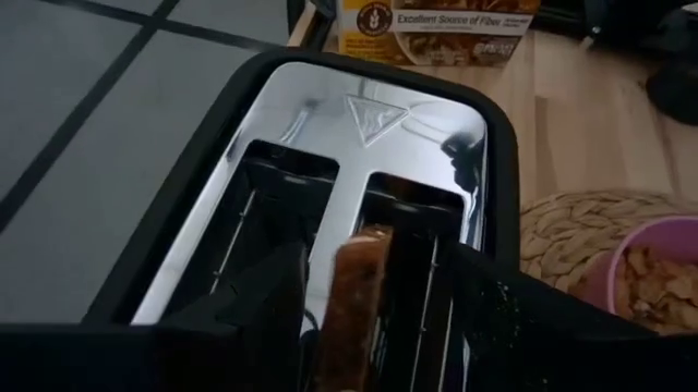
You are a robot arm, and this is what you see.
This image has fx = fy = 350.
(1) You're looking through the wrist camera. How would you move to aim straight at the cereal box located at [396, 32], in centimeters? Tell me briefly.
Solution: Jog 4 cm to the right and 9 cm up.
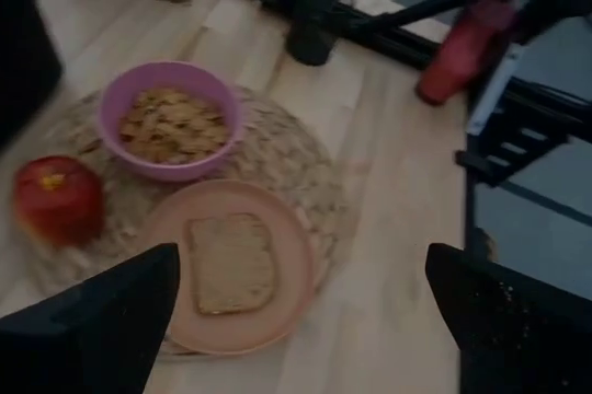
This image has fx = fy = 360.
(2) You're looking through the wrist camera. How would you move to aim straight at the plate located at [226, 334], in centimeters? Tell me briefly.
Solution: Jog 6 cm to the left and 18 cm down.
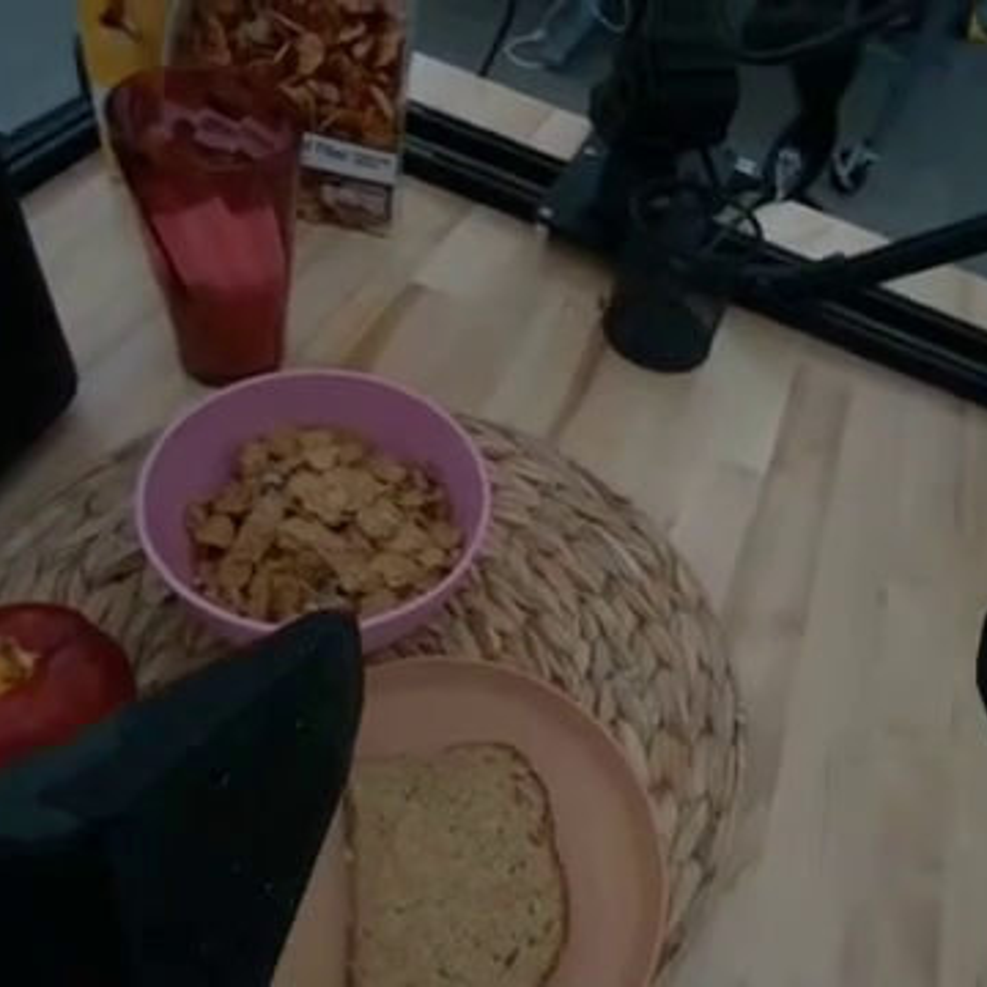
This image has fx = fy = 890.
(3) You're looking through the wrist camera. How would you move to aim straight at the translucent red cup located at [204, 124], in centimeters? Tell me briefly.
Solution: Jog 21 cm to the left and 8 cm up.
